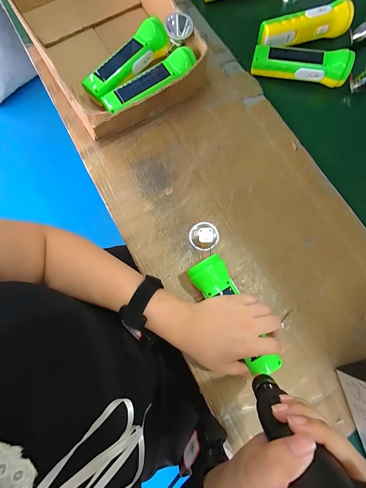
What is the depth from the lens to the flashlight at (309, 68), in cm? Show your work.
Edge pixels: (251, 64), (352, 68)
Physical size across the view ≈ 18.0 cm
Size in pixels = √((352 − 251)² + (68 − 64)²) = 101 px
Focal length ≈ 240 px
Depth = focal length × physical size ÷ size in pixels = 240 × 18.0 ÷ 101 = 42.8 cm
